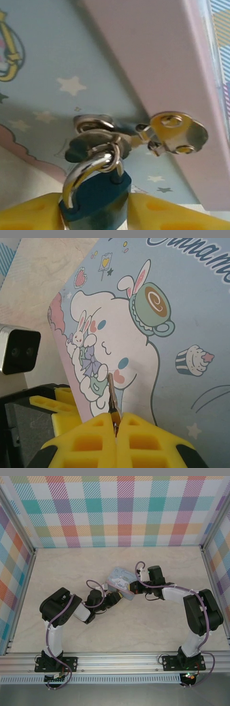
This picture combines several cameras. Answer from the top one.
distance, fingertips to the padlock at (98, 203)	14 millimetres
